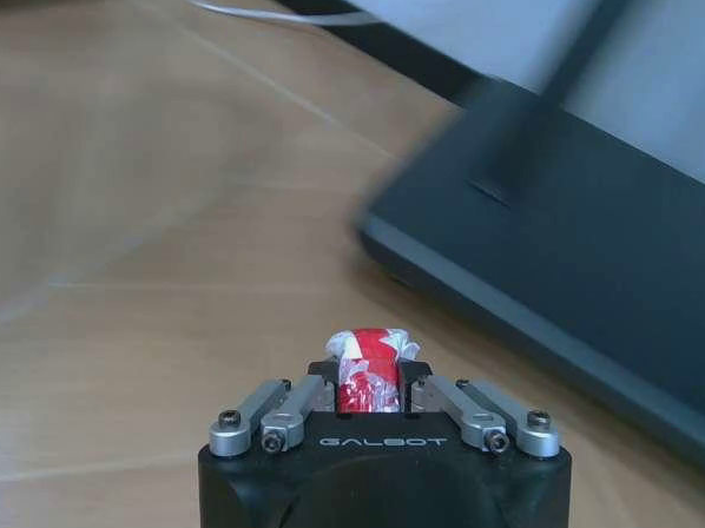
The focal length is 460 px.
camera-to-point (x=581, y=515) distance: 35.2 cm
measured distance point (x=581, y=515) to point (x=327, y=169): 41.5 cm
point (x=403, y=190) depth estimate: 40.9 cm
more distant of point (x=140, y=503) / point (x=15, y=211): Point (x=15, y=211)
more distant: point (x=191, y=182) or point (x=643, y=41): Point (x=643, y=41)
